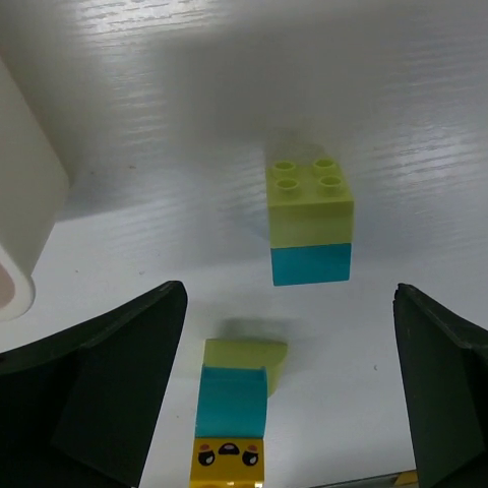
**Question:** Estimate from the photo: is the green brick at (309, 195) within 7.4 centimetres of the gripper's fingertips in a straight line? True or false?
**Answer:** True

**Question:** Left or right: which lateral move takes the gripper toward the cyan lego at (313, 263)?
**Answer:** Right

